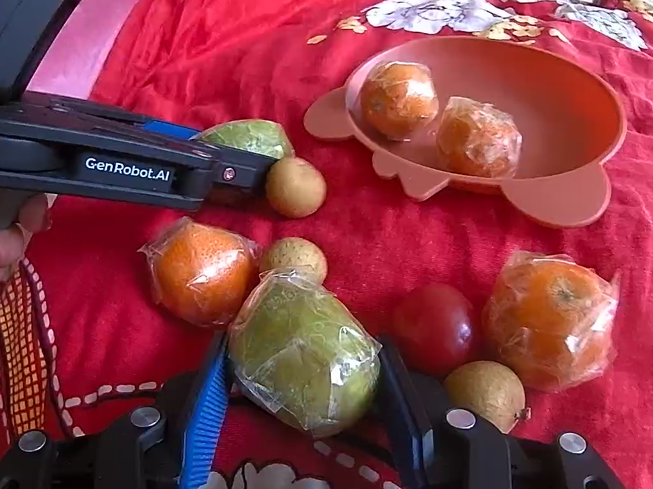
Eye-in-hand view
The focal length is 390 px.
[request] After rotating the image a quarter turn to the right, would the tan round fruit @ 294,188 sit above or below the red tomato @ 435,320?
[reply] above
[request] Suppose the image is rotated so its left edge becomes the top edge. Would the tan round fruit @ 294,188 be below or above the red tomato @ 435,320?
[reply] above
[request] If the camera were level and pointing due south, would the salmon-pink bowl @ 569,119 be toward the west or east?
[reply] west
